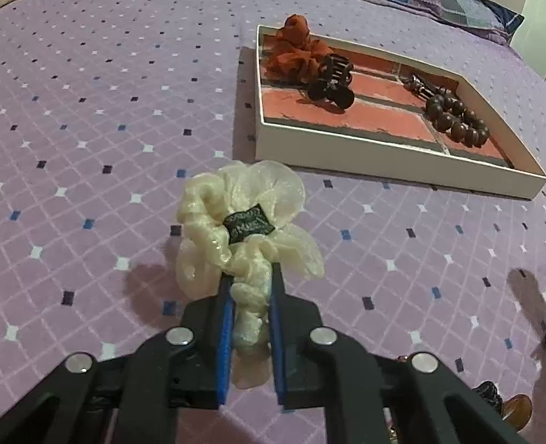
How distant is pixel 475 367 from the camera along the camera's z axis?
16.0 cm

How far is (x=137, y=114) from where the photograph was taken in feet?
0.832

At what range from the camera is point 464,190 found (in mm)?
274

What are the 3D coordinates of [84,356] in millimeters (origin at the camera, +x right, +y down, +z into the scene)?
(-43, 33, 63)

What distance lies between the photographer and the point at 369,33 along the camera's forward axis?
55.2 cm

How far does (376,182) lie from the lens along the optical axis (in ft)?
0.834

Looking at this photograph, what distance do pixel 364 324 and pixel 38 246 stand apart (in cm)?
18.6

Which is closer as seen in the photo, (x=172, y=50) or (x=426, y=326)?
(x=426, y=326)

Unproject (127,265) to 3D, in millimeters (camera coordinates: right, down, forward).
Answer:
(-76, 24, 163)

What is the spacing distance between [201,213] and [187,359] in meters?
0.056

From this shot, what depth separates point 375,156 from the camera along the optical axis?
0.241 meters

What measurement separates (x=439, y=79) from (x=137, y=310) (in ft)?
1.624

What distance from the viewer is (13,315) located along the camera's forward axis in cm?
12.4

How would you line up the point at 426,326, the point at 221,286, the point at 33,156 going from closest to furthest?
the point at 221,286 → the point at 426,326 → the point at 33,156

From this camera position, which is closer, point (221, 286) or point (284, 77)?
point (221, 286)

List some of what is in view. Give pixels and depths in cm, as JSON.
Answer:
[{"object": "white tray", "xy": [356, 144], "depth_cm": 23.3}, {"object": "orange scrunchie", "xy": [294, 48], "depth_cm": 33.5}, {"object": "cream scrunchie", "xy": [242, 230], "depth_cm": 11.6}]

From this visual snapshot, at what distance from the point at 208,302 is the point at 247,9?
0.597 meters

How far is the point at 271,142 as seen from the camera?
0.754 feet
